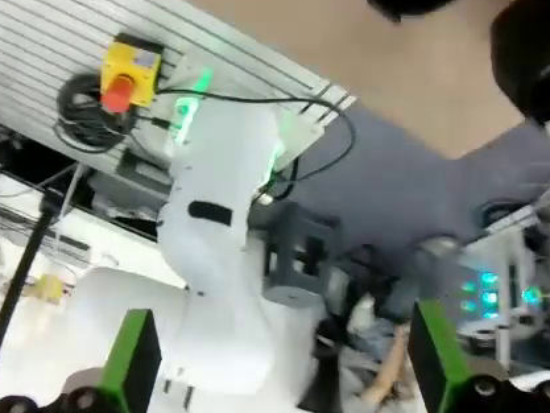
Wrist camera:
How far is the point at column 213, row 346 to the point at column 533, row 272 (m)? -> 2.091 meters or so.
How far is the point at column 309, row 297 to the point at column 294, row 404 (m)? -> 0.671 meters or so.
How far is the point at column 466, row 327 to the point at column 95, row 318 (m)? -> 2.145 meters or so.
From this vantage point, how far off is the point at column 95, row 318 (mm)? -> The point at column 95, row 318 sits about 501 millimeters away.
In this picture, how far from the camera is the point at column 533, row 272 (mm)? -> 2118 millimeters or so.
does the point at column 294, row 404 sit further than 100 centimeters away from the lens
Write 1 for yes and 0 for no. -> 1
